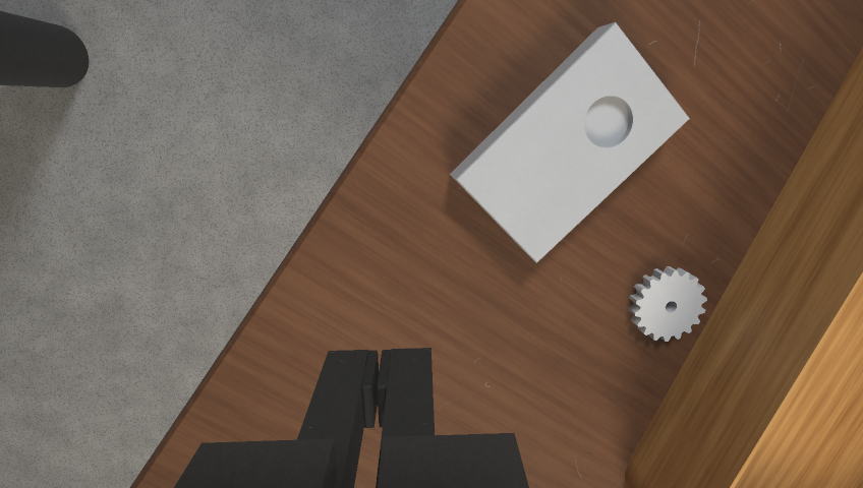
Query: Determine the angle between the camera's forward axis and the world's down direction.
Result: 16 deg
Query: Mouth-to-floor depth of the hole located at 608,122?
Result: 4 mm
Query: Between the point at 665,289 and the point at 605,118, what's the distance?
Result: 94 mm
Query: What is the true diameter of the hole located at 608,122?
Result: 22 mm
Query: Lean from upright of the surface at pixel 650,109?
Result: 90 deg
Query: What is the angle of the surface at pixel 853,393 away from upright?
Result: 90 deg
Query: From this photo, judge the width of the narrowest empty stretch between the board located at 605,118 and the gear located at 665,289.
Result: 54 mm
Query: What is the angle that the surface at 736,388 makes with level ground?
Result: 90 deg
